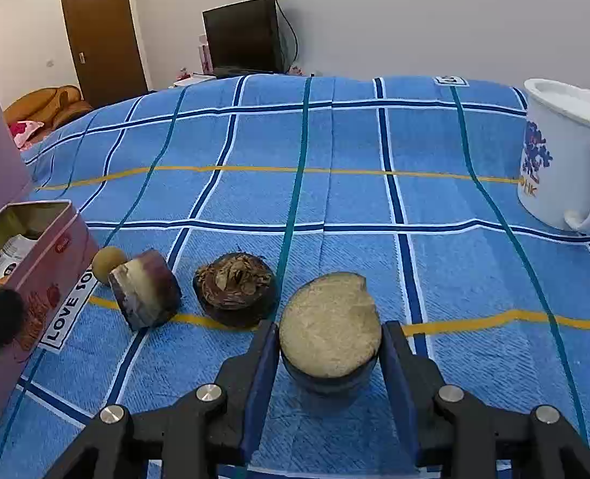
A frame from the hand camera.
**Which is more close to camera, the point at x=330, y=311 or the point at x=314, y=116?**
The point at x=330, y=311

**Find which of the point at x=234, y=462 and the point at x=74, y=220 lies farther from the camera.**
The point at x=74, y=220

**Give me the difference in range between the point at x=156, y=143 and the point at x=437, y=254, the first being farther.**
0.154 m

**How far away does the point at x=103, y=39 sit from the point where this was shot?**
3.074 m

